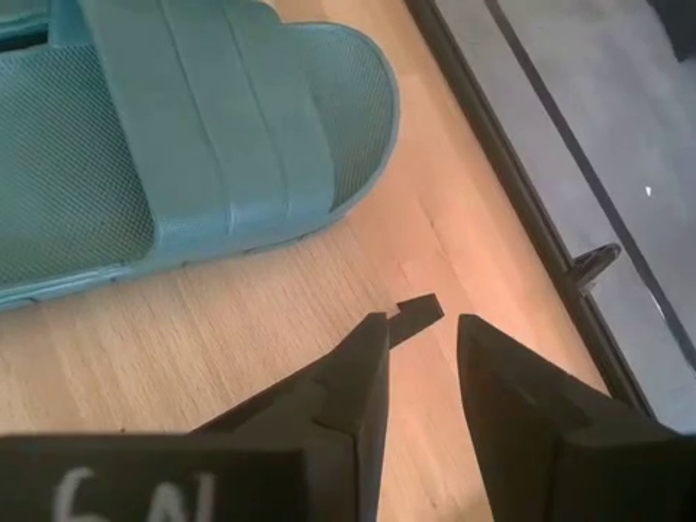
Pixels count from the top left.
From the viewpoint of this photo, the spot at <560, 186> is one thousand six hundred sixty-six millimetres away.
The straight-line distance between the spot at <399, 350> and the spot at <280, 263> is one hundred eighteen millimetres.
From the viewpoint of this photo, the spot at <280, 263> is three hundred seventy-six millimetres away.
